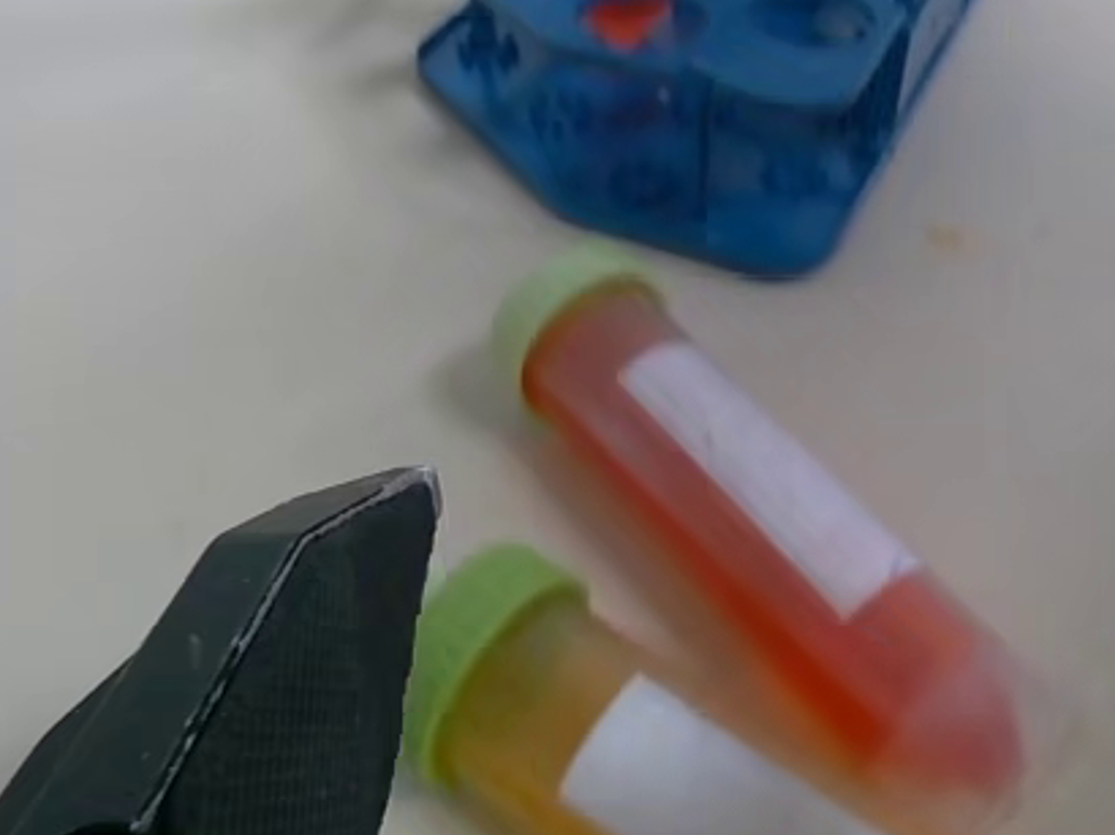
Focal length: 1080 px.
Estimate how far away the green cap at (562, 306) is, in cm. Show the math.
Real span ≈ 2.9 cm
Edges: (495, 358), (629, 257)
Span in the image = √((629 − 495)² + (358 − 257)²) = 168 px
Depth = focal length × real span / span in the image = 1080 × 2.9 / 168 = 18.6 cm
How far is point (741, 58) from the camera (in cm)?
21.2
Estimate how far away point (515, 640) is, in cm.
14.0
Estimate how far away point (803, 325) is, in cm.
22.4
